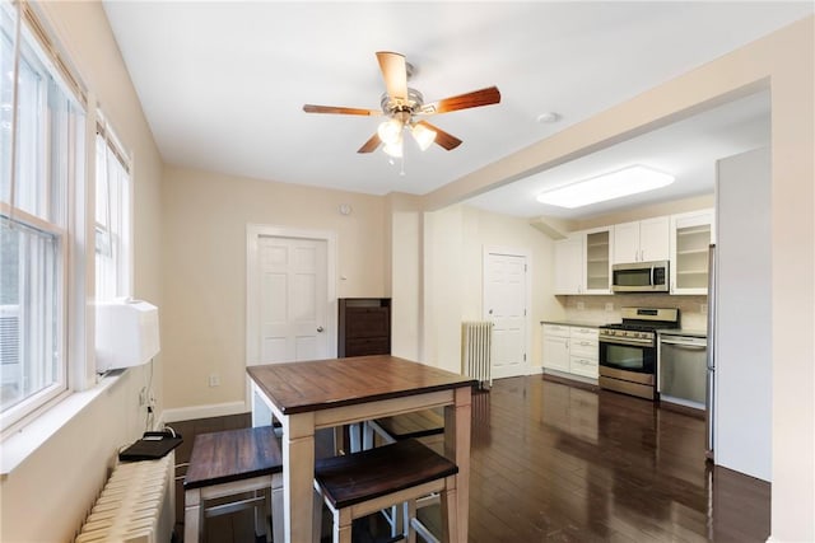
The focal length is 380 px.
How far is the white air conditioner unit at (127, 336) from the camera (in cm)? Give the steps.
Endpoints: (127, 299), (127, 368)
Real size ≈ 31.1 cm
Apparent size = 368 − 299 = 69 px
Distance = focal length × real size ÷ apparent size = 380 × 31.1 ÷ 69 = 171.3 cm
